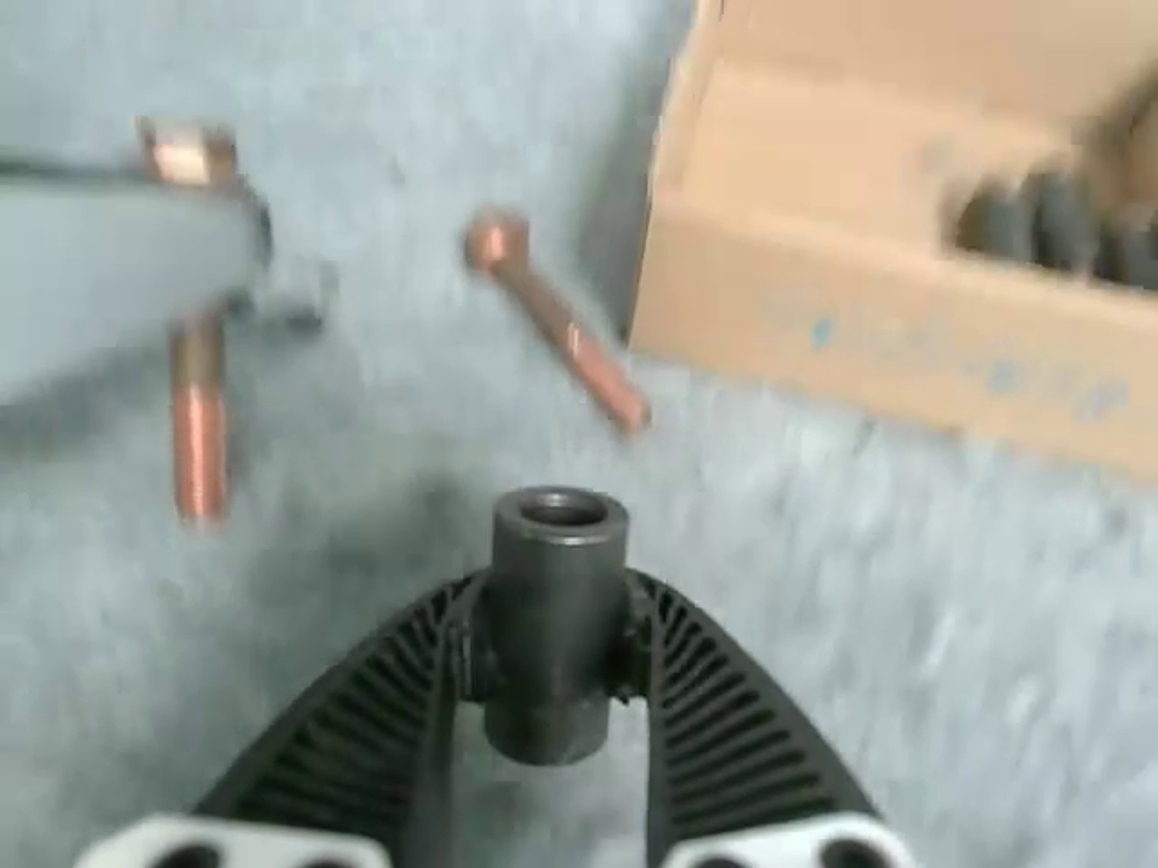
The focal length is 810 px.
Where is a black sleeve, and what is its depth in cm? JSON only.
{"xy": [558, 599], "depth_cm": 10.6}
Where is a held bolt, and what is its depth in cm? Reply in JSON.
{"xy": [196, 407], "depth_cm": 15.7}
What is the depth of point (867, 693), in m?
0.17
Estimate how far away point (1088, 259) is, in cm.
23.1
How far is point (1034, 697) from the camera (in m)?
0.18
